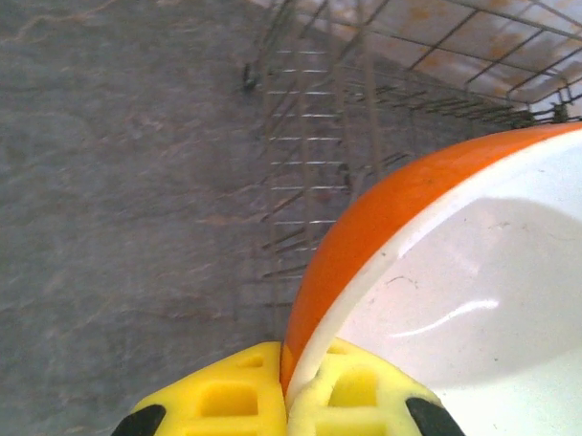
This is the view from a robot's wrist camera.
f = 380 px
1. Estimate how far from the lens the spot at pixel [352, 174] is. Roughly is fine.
Approximately 495 millimetres.
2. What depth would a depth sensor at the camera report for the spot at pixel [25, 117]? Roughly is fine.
Approximately 370 millimetres.
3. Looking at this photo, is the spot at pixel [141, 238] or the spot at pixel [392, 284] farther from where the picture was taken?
The spot at pixel [141, 238].
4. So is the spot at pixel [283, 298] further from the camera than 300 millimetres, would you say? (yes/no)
Yes.
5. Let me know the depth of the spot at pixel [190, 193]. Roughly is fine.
Approximately 414 millimetres.
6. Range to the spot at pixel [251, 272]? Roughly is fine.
Approximately 419 millimetres.
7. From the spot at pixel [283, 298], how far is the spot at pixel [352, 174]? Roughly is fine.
Approximately 186 millimetres.
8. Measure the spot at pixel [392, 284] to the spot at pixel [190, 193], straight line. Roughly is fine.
Approximately 336 millimetres.
